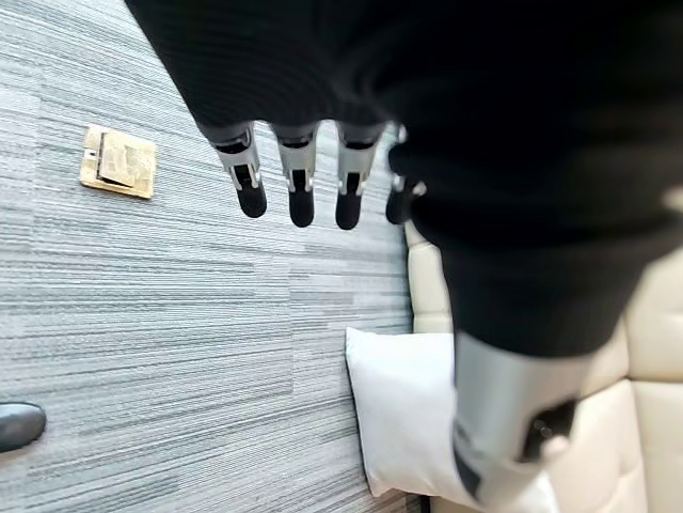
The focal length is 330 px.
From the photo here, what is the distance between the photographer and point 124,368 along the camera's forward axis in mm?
542

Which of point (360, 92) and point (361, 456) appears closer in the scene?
point (360, 92)

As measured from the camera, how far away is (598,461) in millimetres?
719

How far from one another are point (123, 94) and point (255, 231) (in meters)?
0.314

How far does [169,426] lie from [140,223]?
350mm

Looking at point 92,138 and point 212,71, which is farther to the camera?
point 92,138

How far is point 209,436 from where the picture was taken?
616 millimetres

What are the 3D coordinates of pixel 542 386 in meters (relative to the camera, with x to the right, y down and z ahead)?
(0.037, 0.021, 0.064)

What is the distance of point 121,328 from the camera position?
0.545 metres

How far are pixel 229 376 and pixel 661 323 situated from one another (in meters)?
1.241

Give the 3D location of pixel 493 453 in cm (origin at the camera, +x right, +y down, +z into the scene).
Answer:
(3.2, 4.0, 7.5)

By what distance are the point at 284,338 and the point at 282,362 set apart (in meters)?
0.052

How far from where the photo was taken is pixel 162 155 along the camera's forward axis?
0.599 metres

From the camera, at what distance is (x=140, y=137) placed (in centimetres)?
57.8

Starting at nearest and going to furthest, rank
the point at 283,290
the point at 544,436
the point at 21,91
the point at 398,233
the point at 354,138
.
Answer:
the point at 544,436, the point at 354,138, the point at 21,91, the point at 283,290, the point at 398,233

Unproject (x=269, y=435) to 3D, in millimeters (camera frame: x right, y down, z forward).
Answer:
(-164, 326, 689)

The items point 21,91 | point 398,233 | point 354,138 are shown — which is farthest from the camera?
point 398,233

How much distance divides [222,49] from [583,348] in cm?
9.2

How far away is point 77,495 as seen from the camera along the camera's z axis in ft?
1.609

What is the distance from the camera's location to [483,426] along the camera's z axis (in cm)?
7.5

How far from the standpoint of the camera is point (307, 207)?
0.594ft

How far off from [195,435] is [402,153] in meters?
0.679

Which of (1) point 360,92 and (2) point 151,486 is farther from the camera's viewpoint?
(2) point 151,486
